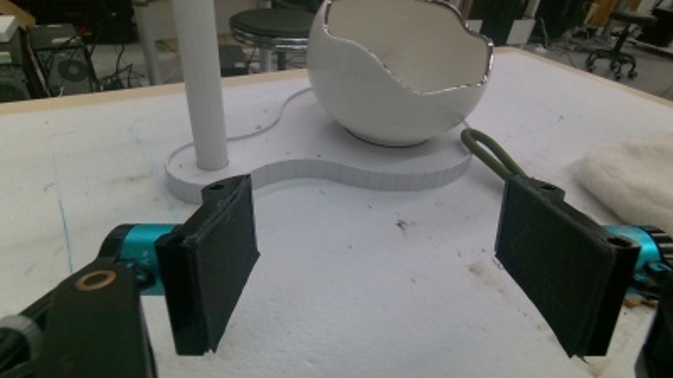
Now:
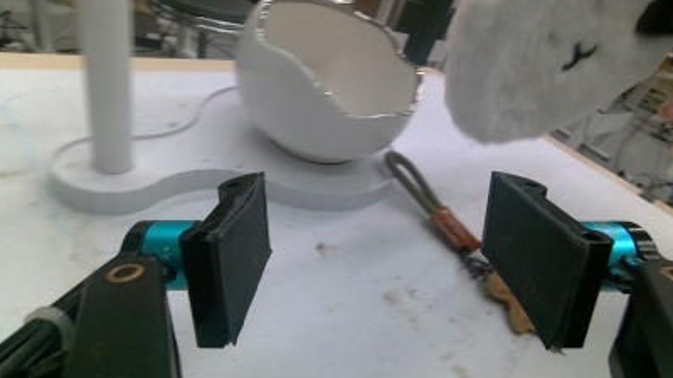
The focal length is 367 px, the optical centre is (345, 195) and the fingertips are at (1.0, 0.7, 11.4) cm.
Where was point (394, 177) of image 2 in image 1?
[473, 153]
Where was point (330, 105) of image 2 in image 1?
[396, 84]
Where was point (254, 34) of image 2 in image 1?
[321, 31]
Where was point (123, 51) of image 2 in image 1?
[213, 61]
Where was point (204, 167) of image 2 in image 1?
[287, 159]
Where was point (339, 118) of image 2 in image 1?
[407, 97]
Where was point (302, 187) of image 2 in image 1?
[378, 170]
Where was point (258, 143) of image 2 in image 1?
[335, 134]
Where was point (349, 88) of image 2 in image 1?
[418, 71]
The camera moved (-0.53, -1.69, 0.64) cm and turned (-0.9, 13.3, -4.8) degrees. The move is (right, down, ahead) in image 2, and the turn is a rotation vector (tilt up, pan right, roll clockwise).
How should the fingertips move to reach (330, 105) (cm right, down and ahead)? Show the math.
In image 1: (396, 84)
Lens distortion: small
Without the rotation = (396, 84) rotated by (0.9, -13.3, 4.8) degrees = (320, 80)
Disparity in y = 80 − 105 = -25 px
Pixels from centre = 80 − 195 = -115 px
Depth = (focal length × move down − pixels from centre × move ahead) / disparity = (367 × (-1.69) − (-115) × 0.64) / (-25) = (-620.23 − (-73.6)) / (-25) = -546.63 / (-25) = 21.9 cm
Right of the camera = (x − centre x) × depth / focal length = (330 − 345) × 21.9 / 367 = -0.9 cm
Down from the camera = (y − centre y) × depth / focal length = (105 − 195) × 21.9 / 367 = -5.4 cm
From the fingertips = (right, down, depth) − fingertips = (-0.9, -5.4, 21.9) − (1.0, 0.7, 11.4) = (-1.9, -6.1, 10.5) cm
Would the fingertips close on that exact spot? no
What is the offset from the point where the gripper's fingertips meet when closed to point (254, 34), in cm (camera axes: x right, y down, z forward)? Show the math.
In image 1: (321, 31)
Lens distortion: small
Without the rotation = (321, 31) rotated by (0.9, -13.3, 4.8) degrees = (247, 12)
Disparity in y = 12 − 34 = -22 px
Pixels from centre = 12 − 195 = -183 px
Depth = (focal length × move down − pixels from centre × move ahead) / disparity = (367 × (-1.69) − (-183) × 0.64) / (-22) = (-620.23 − (-117.12)) / (-22) = -503.11 / (-22) = 22.9 cm
Right of the camera = (x − centre x) × depth / focal length = (254 − 345) × 22.9 / 367 = -5.7 cm
Down from the camera = (y − centre y) × depth / focal length = (34 − 195) × 22.9 / 367 = -10.0 cm
From the fingertips = (right, down, depth) − fingertips = (-5.7, -10.0, 22.9) − (1.0, 0.7, 11.4) = (-6.7, -10.7, 11.5) cm
Would the fingertips close on that exact spot? no
